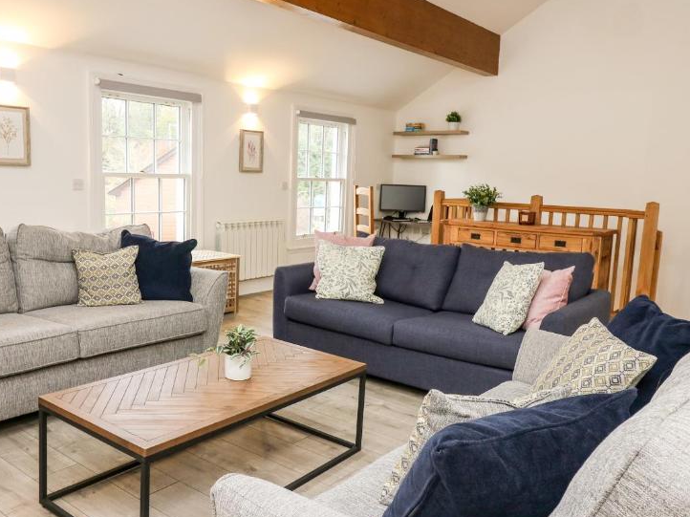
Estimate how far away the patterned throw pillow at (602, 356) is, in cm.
182.1
